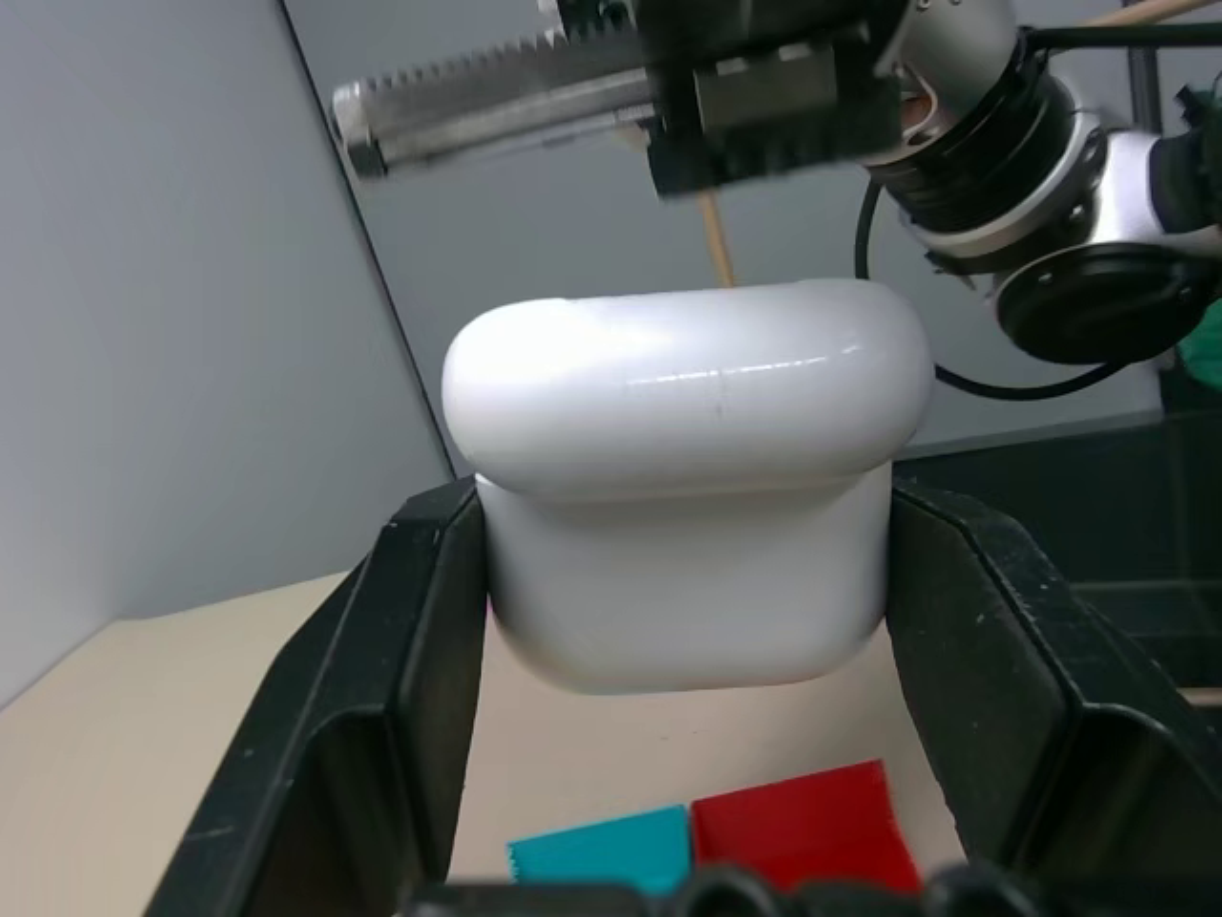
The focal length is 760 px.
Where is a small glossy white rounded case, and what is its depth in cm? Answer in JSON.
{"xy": [680, 453], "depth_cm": 7.4}
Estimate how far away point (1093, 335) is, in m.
0.27
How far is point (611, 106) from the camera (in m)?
0.09
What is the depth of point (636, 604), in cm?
8.8
